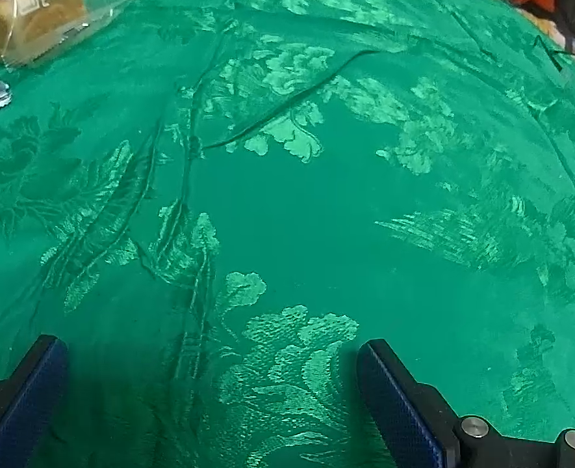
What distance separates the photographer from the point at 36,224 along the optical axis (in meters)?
0.14

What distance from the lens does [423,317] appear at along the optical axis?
14.4 centimetres

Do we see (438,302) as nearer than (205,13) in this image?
Yes

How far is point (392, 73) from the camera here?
0.840ft

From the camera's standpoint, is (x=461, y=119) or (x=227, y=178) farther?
(x=461, y=119)

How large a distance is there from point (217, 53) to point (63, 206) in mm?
148

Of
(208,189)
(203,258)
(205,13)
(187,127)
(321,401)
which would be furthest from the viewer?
(205,13)

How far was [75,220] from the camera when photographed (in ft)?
0.46

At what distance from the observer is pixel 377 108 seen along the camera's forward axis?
224 mm

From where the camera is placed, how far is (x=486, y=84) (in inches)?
11.12

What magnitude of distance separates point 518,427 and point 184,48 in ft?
0.89

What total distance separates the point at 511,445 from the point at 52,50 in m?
0.29

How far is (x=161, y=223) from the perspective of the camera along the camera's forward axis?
0.15 meters

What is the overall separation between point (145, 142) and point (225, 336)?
10.1 cm

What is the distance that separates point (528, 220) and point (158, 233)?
18.6 cm

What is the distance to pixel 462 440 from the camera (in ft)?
0.24

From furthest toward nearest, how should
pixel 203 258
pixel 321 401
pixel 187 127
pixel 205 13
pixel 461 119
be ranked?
pixel 205 13 > pixel 461 119 > pixel 187 127 > pixel 203 258 > pixel 321 401

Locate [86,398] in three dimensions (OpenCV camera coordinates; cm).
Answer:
(-5.9, 5.1, 10.3)

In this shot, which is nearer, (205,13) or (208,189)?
(208,189)

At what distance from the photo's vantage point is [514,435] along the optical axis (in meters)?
0.12

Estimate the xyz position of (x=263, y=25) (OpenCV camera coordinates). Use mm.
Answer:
(-12, -156, 274)

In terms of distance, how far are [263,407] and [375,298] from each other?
57 millimetres

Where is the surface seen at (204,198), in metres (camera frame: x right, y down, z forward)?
(-0.033, -0.014, 0.159)
